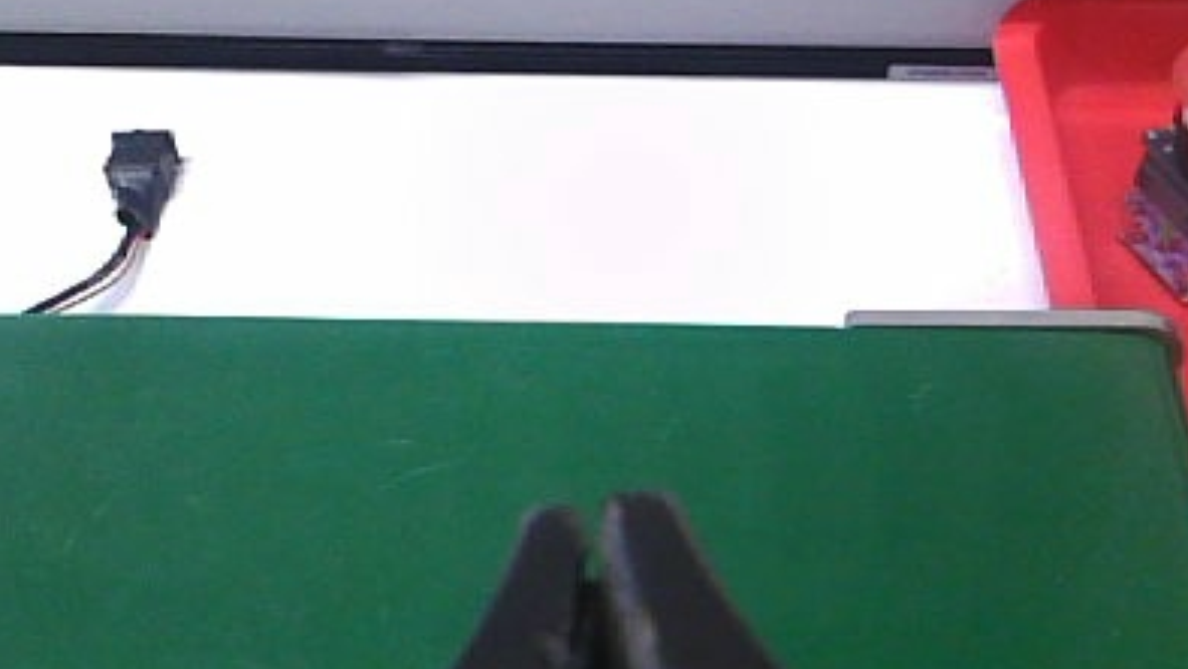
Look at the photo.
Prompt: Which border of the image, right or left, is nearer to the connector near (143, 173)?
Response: Left

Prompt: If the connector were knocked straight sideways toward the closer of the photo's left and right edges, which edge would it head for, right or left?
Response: Left

